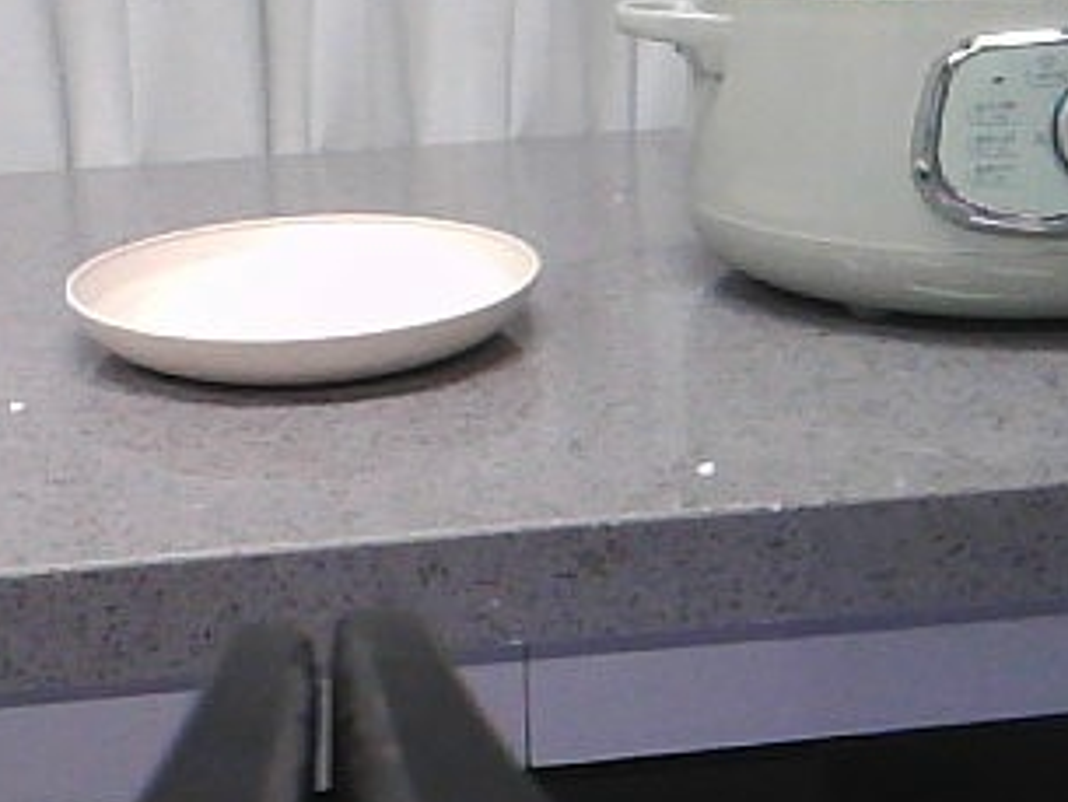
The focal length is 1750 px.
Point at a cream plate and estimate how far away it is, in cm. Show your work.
Position in the image: (302, 299)
Edge pixels: (68, 299), (523, 299)
Apparent size = 523 - 68 = 455 px
Real size ≈ 19.1 cm
Distance from the camera = focal length · real size / apparent size = 1750 · 19.1 / 455 = 73.5 cm
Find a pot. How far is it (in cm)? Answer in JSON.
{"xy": [996, 145], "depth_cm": 62.7}
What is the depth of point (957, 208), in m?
0.638
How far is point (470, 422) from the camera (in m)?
0.613
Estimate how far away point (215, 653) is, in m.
0.527
